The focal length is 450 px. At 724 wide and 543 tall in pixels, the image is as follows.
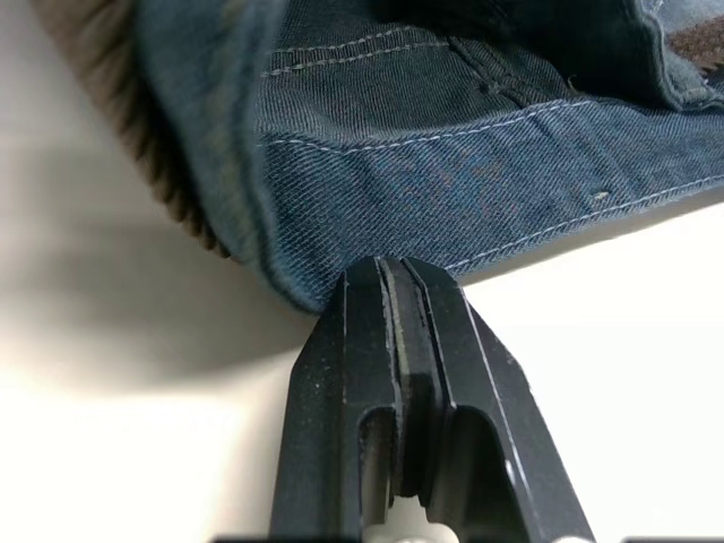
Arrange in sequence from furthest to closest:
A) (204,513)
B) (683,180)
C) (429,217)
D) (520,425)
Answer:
(683,180) > (429,217) > (204,513) > (520,425)

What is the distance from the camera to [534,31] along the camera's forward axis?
0.153m

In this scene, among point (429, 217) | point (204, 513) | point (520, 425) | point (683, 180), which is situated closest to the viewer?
point (520, 425)

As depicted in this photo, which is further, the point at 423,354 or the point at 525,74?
the point at 525,74

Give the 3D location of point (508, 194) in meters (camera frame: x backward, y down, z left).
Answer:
(-0.113, -0.018, -0.038)

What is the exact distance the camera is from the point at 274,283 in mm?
86

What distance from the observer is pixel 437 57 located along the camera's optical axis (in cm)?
14.2

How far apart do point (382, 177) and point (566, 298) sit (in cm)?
5.6

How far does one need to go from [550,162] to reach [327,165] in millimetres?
61

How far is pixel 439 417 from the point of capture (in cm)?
5.9

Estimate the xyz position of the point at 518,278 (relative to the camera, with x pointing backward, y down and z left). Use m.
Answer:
(-0.113, 0.003, -0.040)

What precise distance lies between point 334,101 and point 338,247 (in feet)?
0.166

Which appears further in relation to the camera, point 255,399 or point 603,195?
point 603,195

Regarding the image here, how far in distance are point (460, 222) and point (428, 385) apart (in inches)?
2.17

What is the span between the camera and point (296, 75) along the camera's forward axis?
126 millimetres

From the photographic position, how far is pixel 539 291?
0.112 m

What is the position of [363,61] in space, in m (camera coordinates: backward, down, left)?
(-0.134, -0.061, -0.002)

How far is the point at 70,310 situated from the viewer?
0.088 metres

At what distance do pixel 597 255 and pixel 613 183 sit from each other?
0.066 feet

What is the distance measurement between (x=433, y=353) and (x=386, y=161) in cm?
5.9

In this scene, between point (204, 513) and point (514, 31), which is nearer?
point (204, 513)

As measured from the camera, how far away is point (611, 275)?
0.392 feet

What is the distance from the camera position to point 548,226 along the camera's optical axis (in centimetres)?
11.2
